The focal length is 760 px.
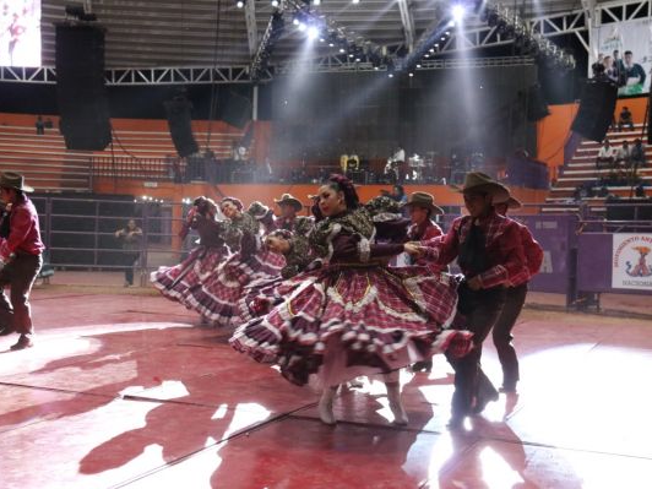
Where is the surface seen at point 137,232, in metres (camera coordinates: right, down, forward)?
(-3.94, -0.26, 15.81)

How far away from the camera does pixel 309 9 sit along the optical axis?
2134 centimetres

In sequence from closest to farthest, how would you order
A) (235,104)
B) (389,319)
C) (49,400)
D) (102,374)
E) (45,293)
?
(389,319), (49,400), (102,374), (45,293), (235,104)

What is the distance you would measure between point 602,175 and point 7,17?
18459mm

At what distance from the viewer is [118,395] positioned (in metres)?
5.35

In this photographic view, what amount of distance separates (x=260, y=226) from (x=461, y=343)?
4.95 m

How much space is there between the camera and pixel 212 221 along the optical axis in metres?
9.10

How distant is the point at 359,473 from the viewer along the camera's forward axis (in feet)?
12.3

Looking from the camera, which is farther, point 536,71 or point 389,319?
point 536,71

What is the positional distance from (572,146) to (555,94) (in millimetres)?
1839

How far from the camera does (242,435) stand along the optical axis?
4.36 m

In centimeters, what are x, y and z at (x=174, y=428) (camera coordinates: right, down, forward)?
(-90, 109, 448)

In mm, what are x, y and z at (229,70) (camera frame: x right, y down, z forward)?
(-3441, -6225, 27020)

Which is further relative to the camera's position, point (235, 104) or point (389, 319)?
point (235, 104)

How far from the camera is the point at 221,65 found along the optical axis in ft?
87.8

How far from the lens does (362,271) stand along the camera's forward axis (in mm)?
4634

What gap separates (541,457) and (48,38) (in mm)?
25223

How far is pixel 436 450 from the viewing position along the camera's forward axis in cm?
417

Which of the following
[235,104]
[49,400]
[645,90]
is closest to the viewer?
[49,400]

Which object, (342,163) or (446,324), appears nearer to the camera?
(446,324)

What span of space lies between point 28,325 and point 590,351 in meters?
5.68

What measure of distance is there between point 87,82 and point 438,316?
10.9 m

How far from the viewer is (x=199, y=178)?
73.1 ft
